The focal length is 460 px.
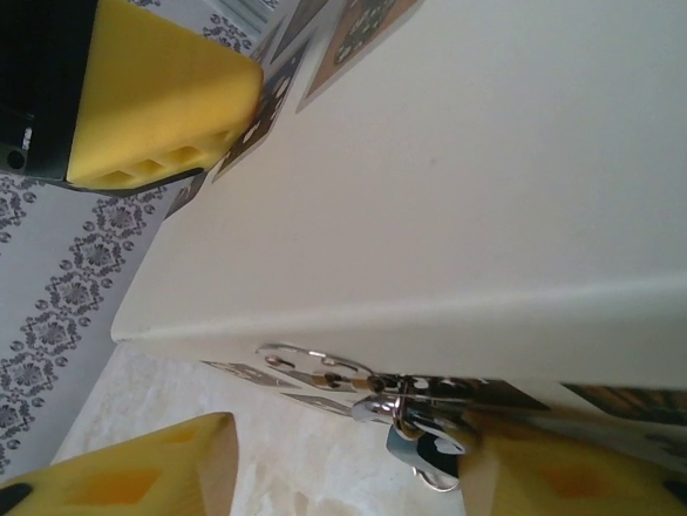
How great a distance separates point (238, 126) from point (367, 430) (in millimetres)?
106

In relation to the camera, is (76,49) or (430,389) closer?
(430,389)

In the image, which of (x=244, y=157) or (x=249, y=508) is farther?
(x=249, y=508)

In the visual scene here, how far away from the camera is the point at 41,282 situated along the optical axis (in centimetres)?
60.2

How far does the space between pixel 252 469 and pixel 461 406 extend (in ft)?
0.47

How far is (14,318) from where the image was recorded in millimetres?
590

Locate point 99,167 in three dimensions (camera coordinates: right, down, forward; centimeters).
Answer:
(-6.9, -2.6, 13.0)

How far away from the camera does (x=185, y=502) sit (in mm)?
65

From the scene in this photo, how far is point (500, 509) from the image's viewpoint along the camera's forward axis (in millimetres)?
70

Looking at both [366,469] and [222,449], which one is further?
[366,469]

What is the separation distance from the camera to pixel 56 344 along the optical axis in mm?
615

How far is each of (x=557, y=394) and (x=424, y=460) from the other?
0.135ft

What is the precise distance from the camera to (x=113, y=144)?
12.8 cm

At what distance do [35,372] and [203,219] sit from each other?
62.8 cm

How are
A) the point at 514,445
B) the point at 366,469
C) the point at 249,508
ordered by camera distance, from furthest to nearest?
the point at 249,508
the point at 366,469
the point at 514,445

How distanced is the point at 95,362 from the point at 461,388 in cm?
68.2

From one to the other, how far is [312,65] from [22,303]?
2.119 feet

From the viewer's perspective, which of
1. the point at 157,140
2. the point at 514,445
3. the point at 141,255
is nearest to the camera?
the point at 514,445

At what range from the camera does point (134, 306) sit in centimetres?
14.0

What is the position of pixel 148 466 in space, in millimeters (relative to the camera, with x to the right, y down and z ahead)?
(-30, 32, 70)

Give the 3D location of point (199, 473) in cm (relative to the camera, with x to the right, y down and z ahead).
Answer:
(-2.2, 3.3, 7.0)

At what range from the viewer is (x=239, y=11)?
0.69 m

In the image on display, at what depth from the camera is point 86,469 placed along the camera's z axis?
6.7 cm
